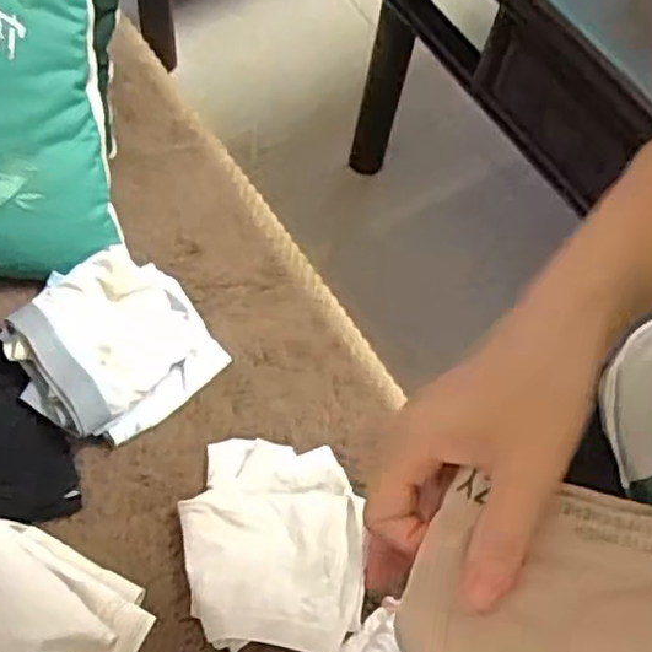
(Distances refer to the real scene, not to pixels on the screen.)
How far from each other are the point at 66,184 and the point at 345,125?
871mm

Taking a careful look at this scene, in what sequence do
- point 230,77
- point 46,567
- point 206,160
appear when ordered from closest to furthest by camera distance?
point 46,567 < point 206,160 < point 230,77

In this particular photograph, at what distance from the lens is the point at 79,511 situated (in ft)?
2.35

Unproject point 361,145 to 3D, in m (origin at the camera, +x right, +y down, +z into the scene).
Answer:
(0.051, -0.288, 1.412)

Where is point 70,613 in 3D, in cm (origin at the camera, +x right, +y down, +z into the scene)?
(-21.1, 23.7, 62.1)

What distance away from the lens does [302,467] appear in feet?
2.40

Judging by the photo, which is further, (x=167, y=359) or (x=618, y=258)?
(x=167, y=359)

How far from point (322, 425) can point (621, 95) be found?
0.47m

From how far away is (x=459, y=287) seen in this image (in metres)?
1.53

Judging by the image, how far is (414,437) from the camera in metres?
0.35

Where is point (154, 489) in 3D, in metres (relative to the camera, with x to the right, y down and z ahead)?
(-0.164, 0.155, 0.739)

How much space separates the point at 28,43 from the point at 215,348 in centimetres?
31.9

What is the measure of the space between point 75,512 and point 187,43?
3.528 feet

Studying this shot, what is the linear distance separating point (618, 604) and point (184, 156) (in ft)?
2.42

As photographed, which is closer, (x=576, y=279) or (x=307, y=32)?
(x=576, y=279)

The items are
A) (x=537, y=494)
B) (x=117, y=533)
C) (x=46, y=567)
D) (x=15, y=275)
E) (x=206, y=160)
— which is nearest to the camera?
(x=537, y=494)

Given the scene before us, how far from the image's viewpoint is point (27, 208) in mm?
776

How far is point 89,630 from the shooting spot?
61.4 centimetres

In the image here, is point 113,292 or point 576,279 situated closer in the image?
point 576,279

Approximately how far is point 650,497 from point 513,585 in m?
0.34

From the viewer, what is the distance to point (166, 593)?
0.69 meters

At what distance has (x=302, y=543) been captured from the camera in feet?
2.33

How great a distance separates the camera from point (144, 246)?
863 millimetres
